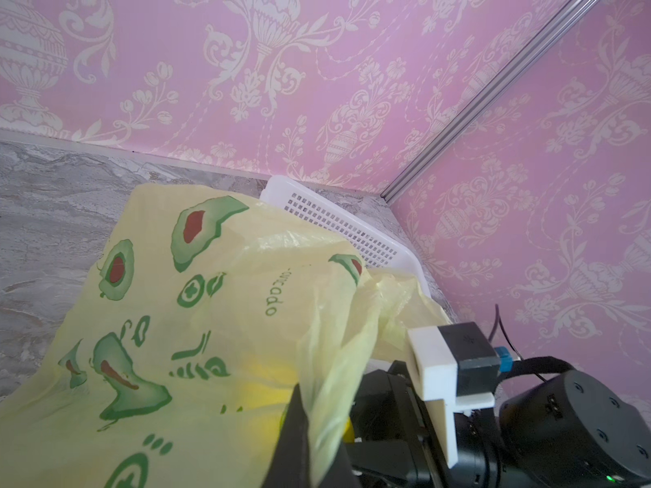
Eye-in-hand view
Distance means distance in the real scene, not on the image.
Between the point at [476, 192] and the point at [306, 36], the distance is 23.6 inches.
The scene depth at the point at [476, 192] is 31.2 inches.
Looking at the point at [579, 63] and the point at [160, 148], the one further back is the point at [579, 63].
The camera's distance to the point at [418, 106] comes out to 27.4 inches.
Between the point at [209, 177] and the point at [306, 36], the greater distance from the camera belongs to the point at [209, 177].
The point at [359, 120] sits 25.5 inches from the camera.
